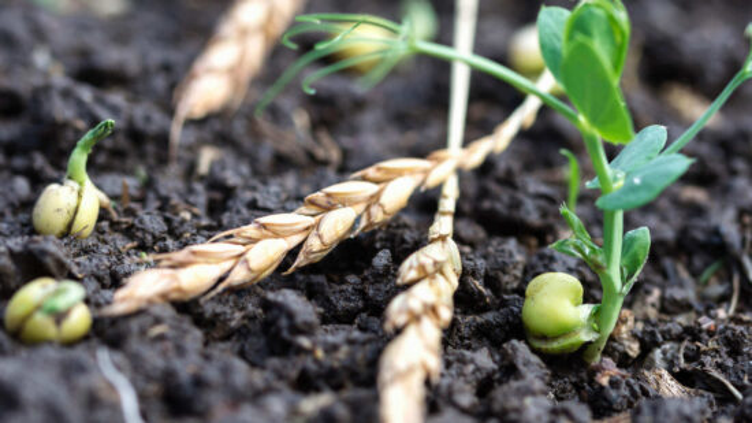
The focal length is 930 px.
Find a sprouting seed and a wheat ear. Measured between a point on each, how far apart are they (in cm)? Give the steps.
Sprouting seed: at (73, 193), depth ≈ 11.9 cm
Wheat ear: at (306, 223), depth ≈ 11.6 cm
Gap in the image plane ≈ 3.0 cm
Depth gap = 11.9 - 11.6 = 0.3 cm
Distance = √(gap in the image plane² + depth gap²) = √(3.0² + 0.3²) = 3.0 cm
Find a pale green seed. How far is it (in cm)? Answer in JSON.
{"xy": [553, 305], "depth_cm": 11.1}
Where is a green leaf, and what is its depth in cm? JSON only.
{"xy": [595, 91], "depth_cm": 10.0}
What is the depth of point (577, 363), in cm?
11.6
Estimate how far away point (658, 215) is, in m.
0.152
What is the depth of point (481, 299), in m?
0.119
